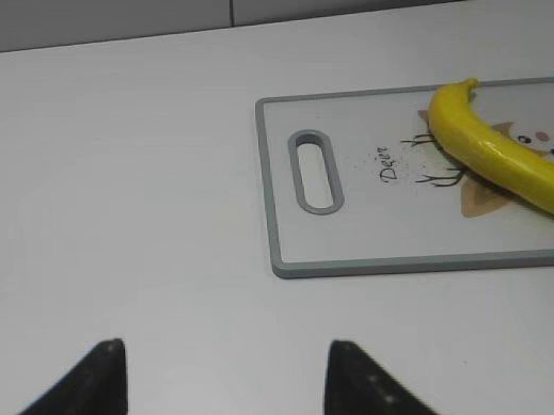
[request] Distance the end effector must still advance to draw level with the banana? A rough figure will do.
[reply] ~339 mm
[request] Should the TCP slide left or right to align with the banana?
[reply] Right
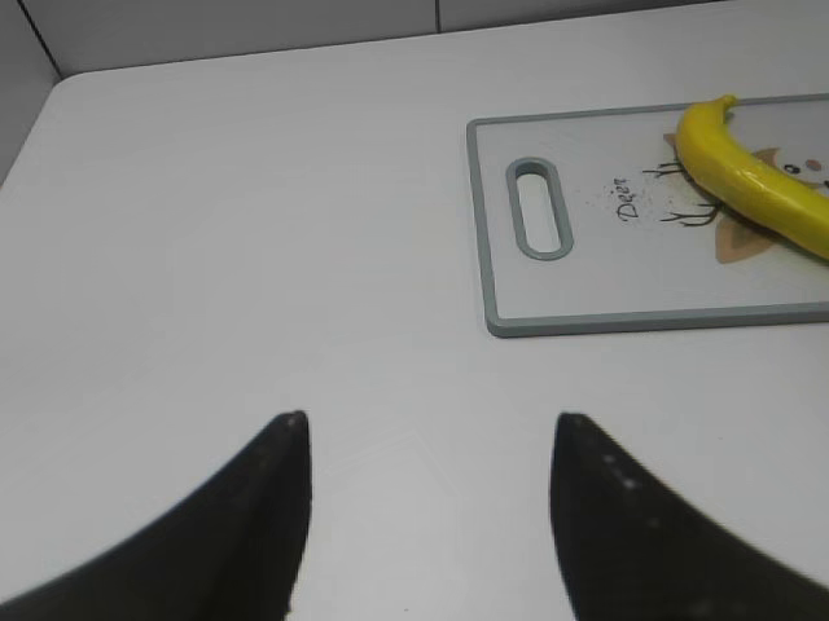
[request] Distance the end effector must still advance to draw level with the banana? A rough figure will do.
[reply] ~323 mm
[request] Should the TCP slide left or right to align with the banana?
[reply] Right
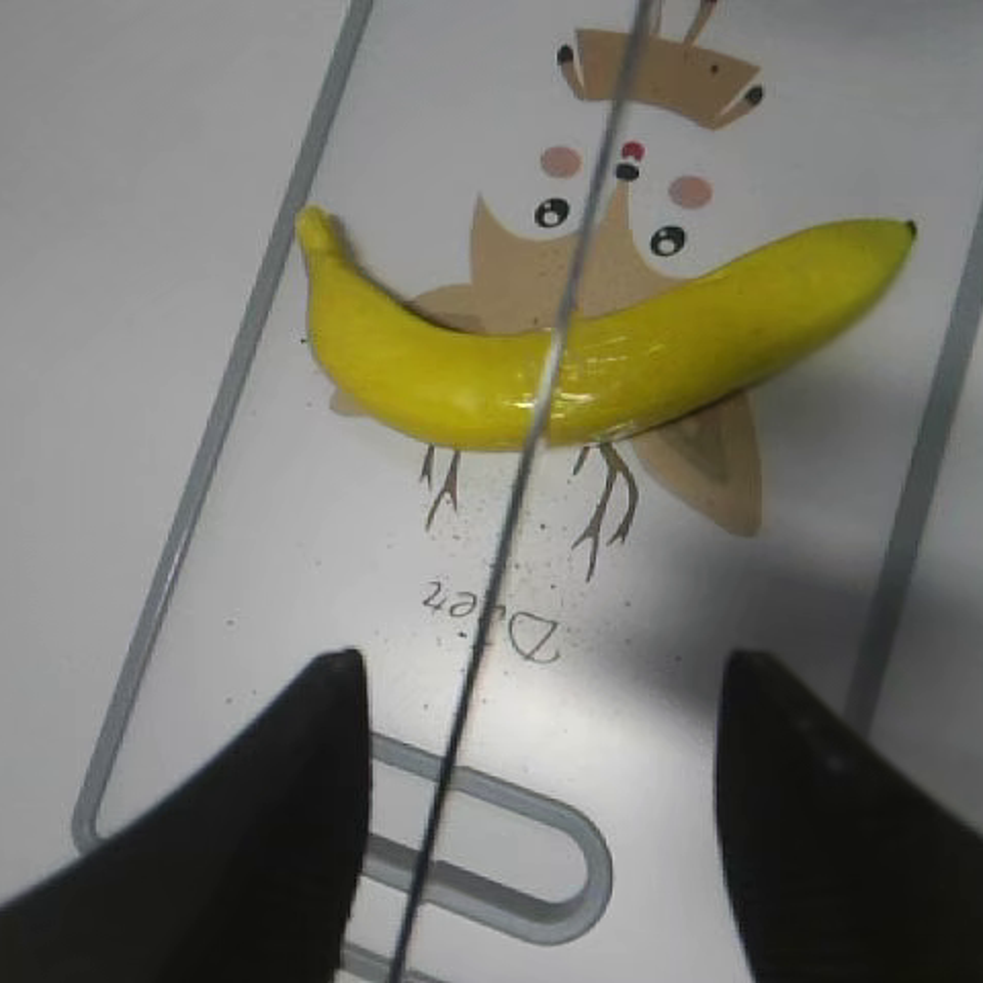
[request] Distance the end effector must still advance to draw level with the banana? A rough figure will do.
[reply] ~170 mm
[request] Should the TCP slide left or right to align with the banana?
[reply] Right
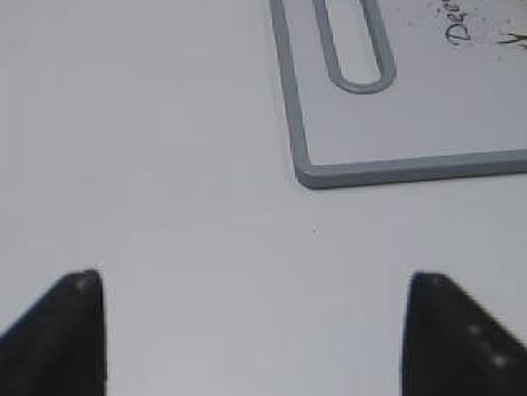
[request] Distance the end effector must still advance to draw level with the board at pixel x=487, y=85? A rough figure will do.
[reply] ~331 mm
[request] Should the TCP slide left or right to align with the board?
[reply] Right
